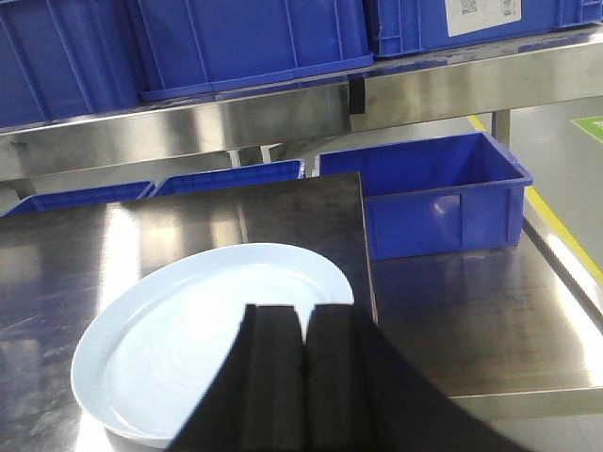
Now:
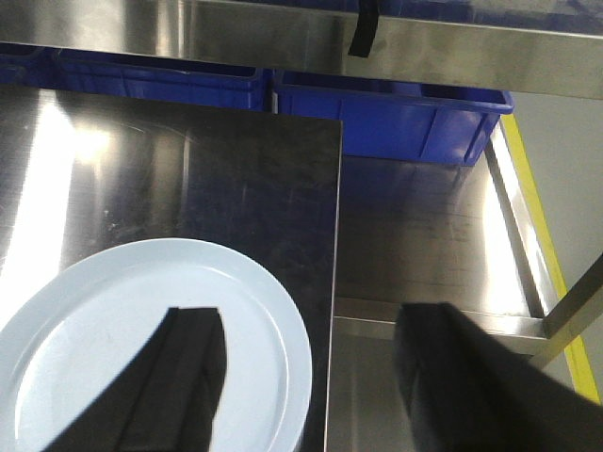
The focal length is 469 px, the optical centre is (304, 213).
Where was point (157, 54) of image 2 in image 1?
[204, 150]
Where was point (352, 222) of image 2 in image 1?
[411, 314]
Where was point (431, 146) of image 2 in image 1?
[469, 232]
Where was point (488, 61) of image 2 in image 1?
[461, 92]
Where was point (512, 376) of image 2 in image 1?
on the gripper
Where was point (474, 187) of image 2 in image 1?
[524, 262]
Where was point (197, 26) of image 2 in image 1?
[231, 121]
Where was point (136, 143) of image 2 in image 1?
[194, 214]
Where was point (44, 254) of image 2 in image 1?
[129, 285]
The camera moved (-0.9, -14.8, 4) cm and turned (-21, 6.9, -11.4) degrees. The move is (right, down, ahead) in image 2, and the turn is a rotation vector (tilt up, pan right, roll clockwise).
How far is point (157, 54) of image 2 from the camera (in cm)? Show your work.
Same point in image 1: (204, 150)
Lens distortion: small
With the camera's turn undone = (204, 150) rotated by (21, -6.9, 11.4) degrees = (160, -78)
Parallax in y = -78 - 54 = -132 px
Pixels from centre = -78 - 213 = -291 px
Depth = (focal length * move down - pixels from centre * move ahead) / parallax = (469 * (-14.8) - (-291) * 4) / (-132) = (-6941.2 - (-1164)) / (-132) = -5777.2 / (-132) = 43.8 cm
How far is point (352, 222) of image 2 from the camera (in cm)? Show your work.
Same point in image 1: (411, 314)
Lens distortion: small
With the camera's turn undone = (411, 314) rotated by (21, -6.9, 11.4) degrees = (347, 154)
Parallax in y = 154 - 222 = -68 px
Pixels from centre = 154 - 213 = -59 px
Depth = (focal length * move down - pixels from centre * move ahead) / parallax = (469 * (-14.8) - (-59) * 4) / (-68) = (-6941.2 - (-236)) / (-68) = -6705.2 / (-68) = 98.6 cm
